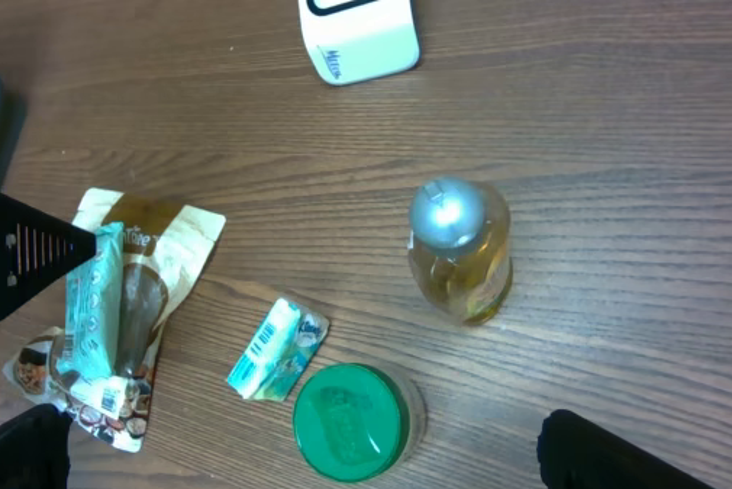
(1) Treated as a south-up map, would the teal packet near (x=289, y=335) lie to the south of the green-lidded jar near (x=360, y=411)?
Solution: yes
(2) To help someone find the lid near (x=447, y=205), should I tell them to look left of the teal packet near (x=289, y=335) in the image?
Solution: no
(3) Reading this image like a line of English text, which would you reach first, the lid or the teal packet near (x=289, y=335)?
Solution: the teal packet
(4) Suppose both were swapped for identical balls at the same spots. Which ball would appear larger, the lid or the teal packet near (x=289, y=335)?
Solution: the lid
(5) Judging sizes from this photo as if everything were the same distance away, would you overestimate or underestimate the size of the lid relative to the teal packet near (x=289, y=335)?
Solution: overestimate
